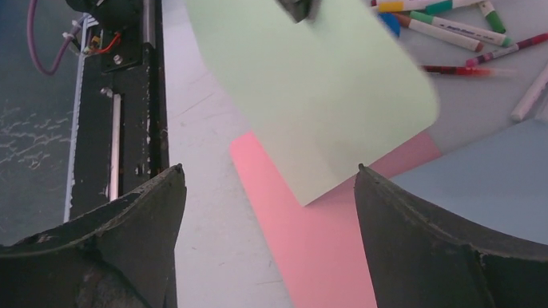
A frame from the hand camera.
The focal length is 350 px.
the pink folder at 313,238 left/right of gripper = right
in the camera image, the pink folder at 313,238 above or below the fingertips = below
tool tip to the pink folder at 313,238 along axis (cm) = 6.8
